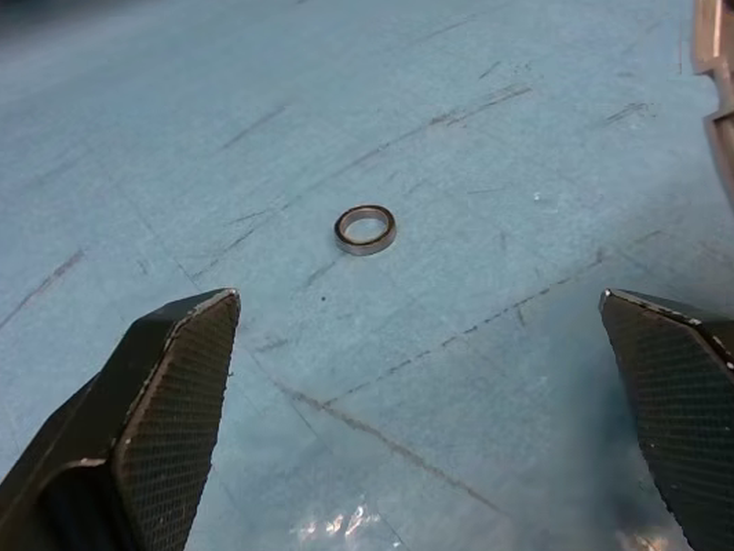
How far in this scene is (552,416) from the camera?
0.13 metres

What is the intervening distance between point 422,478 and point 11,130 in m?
0.27

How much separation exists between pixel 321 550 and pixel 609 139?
0.557 feet

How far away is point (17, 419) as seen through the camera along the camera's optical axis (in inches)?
6.19

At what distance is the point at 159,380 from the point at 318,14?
0.30 metres

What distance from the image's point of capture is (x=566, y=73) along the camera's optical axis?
233 mm

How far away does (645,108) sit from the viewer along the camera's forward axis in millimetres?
208

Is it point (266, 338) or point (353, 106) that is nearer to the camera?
point (266, 338)

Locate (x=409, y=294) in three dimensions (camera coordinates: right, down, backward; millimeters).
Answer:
(13, 6, -165)

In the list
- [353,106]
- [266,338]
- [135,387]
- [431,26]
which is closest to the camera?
[135,387]

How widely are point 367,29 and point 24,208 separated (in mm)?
190

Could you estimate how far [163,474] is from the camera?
0.07m

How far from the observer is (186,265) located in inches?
7.43

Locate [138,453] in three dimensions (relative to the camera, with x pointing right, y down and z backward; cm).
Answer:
(-2.7, 2.1, -6.5)

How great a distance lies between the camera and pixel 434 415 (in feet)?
0.45

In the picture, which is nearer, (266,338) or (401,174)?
(266,338)

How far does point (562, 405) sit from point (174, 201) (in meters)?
0.16

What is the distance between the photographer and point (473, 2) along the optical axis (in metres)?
0.30

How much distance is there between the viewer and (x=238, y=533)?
4.98 inches

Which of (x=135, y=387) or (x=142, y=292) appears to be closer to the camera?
(x=135, y=387)

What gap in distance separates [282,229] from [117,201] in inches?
3.02

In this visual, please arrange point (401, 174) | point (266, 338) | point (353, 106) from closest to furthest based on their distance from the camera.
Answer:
point (266, 338) → point (401, 174) → point (353, 106)

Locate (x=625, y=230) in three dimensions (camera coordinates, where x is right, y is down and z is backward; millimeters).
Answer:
(82, -14, -169)
